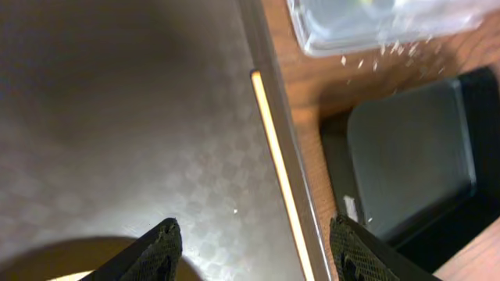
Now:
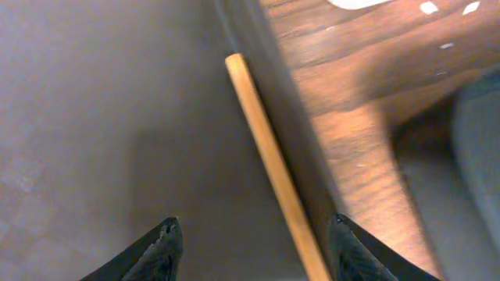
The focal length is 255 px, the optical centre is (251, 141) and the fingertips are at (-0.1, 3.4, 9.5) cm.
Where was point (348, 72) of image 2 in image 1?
[305, 89]
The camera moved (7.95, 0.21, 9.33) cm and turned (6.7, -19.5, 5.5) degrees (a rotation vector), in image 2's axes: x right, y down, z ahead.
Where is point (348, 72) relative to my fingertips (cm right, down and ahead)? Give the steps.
Same point in image 1: (305, 89)
Lens distortion: small
With the camera's turn undone = (305, 89) rotated by (-6.7, 19.5, -5.5) degrees = (400, 105)
Parallax in x = 400 - 348 = 52 px
Pixels from centre = 400 - 251 = 149 px
Depth = (focal length · move right - pixels from centre · move ahead) / parallax = (255 · 7.95 - 149 · 9.33) / 52 = (2027.25 - 1390.17) / 52 = 637.08 / 52 = 12.3 cm
Right of the camera = (x - centre x) · depth / focal length = (348 - 251) · 12.3 / 255 = 4.7 cm
Down from the camera = (y - centre y) · depth / focal length = (72 - 141) · 12.3 / 255 = -3.3 cm
Offset = (right, down, depth) - fingertips = (4.7, -3.3, 12.3) - (-0.1, 3.4, 9.5) = (4.8, -6.7, 2.8) cm
Would the fingertips close on that exact spot? no
